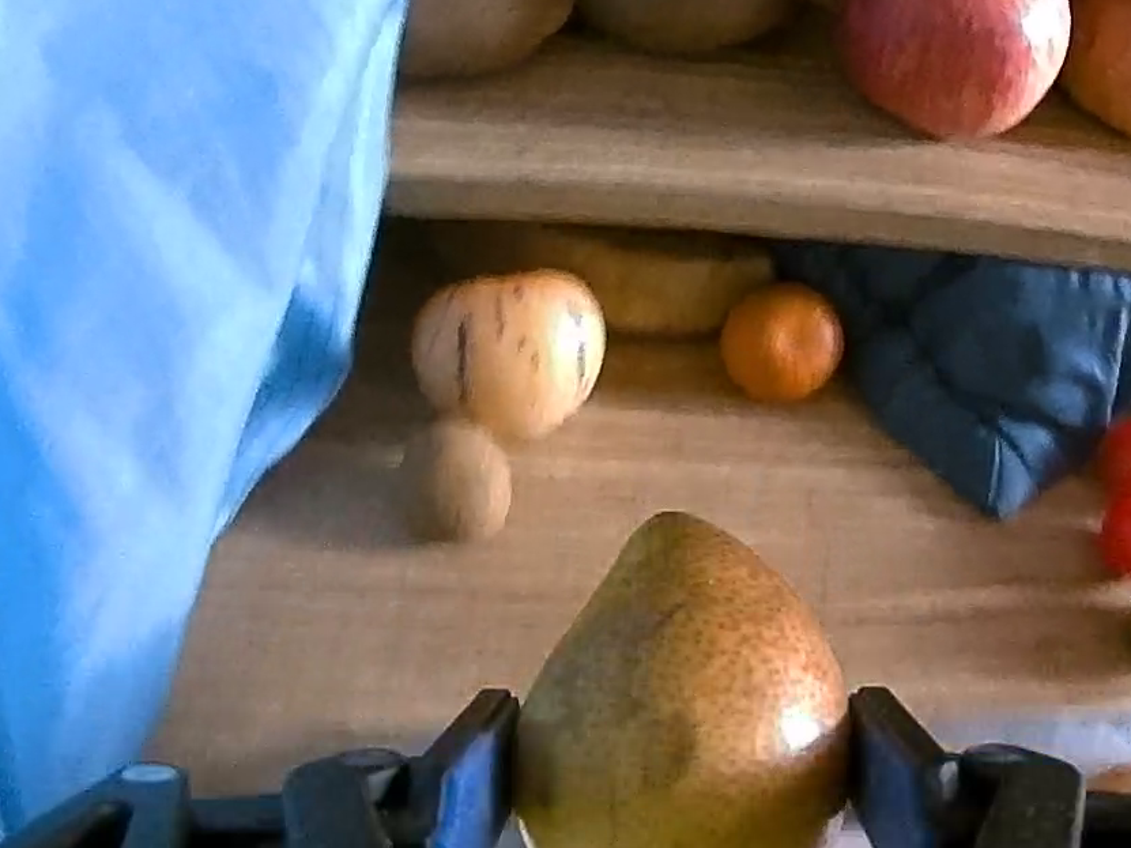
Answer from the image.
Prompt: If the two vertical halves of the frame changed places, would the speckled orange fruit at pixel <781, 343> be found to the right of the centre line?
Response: no

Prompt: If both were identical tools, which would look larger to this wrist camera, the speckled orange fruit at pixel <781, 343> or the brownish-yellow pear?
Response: the brownish-yellow pear

